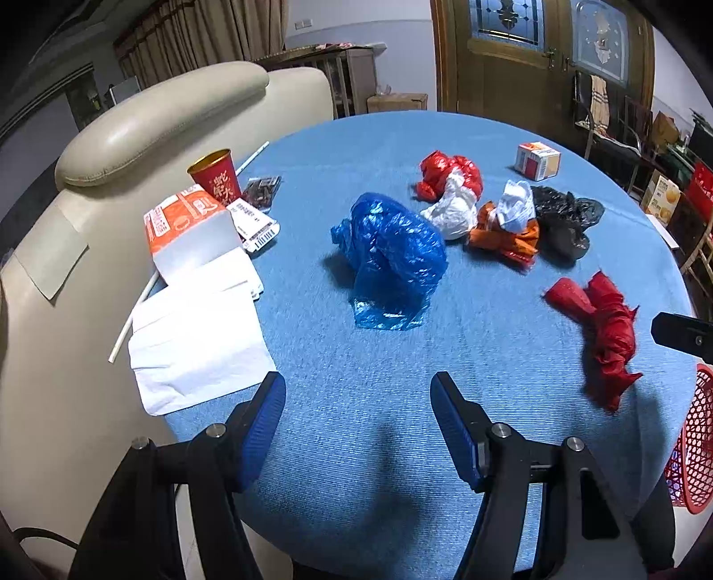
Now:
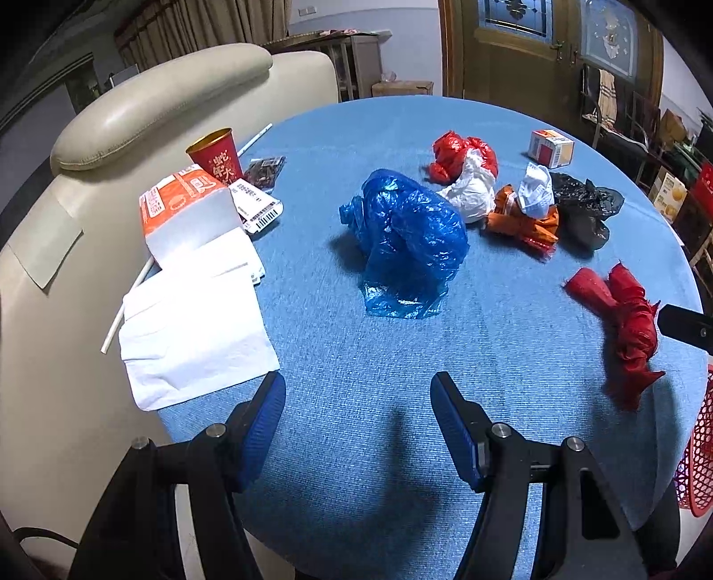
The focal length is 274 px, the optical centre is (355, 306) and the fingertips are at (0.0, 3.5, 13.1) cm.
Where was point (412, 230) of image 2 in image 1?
[394, 250]
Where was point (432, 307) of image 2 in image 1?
[415, 319]
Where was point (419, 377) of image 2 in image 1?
[402, 383]
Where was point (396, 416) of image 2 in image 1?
[381, 418]
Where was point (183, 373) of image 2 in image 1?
[188, 381]
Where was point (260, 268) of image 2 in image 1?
[259, 285]
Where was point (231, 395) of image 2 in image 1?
[232, 400]
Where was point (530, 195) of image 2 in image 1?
[508, 211]
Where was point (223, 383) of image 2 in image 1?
[226, 389]
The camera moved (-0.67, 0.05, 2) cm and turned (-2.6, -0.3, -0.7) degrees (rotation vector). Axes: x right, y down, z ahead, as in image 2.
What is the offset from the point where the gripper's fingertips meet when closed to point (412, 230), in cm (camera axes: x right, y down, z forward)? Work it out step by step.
In image 1: (394, 250)
Lens distortion: too large to triangulate
Estimated depth ≈ 16.3 cm
Right of the camera ≈ 3.5 cm
Down from the camera ≈ -4.7 cm
From the fingertips = (right, down, depth) - fingertips = (3.5, -4.7, 16.3) - (0.0, 3.5, 13.1) = (3.5, -8.2, 3.2) cm
Between the fingers? no
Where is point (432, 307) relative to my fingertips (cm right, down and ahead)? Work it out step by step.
In image 1: (415, 319)
Lens distortion: small
Without the rotation = (415, 319) rotated by (2.6, 0.3, 0.7) degrees = (416, 307)
Disparity in x = 416 - 432 = -16 px
Pixels from centre = 416 - 355 = 61 px
Depth = (focal length · move right - pixels from centre · move ahead) / disparity = (274 · (-0.67) - 61 · 2) / (-16) = (-183.58 - 122) / (-16) = -305.58 / (-16) = 19.1 cm
Right of the camera = (x - centre x) · depth / focal length = (432 - 355) · 19.1 / 274 = 5.4 cm
Down from the camera = (y - centre y) · depth / focal length = (307 - 306) · 19.1 / 274 = 0.1 cm
From the fingertips = (right, down, depth) - fingertips = (5.4, 0.1, 19.1) - (0.0, 3.5, 13.1) = (5.4, -3.4, 6.0) cm
Between the fingers? no
